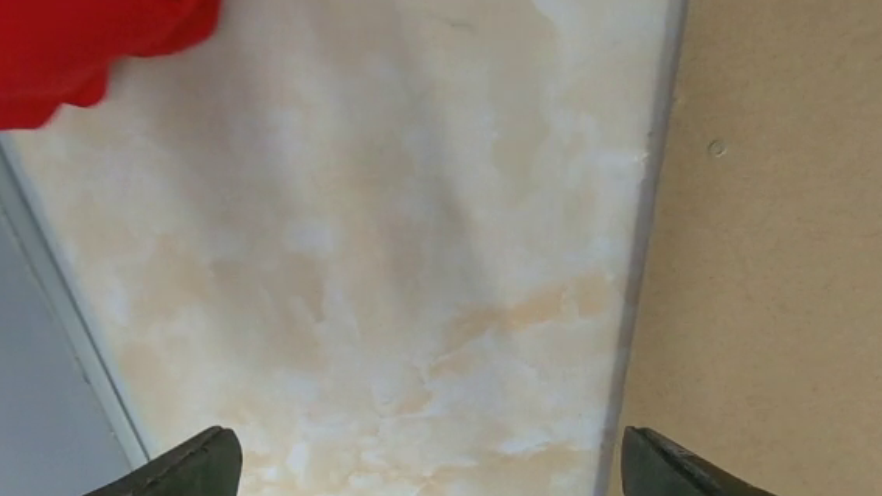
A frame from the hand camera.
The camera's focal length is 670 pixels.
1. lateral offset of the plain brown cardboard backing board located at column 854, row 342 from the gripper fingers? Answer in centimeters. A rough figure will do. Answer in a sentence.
The arm's lateral step to align the jaws with the plain brown cardboard backing board located at column 854, row 342 is 12 centimeters to the right.
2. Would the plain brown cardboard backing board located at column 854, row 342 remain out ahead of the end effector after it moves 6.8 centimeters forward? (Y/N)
N
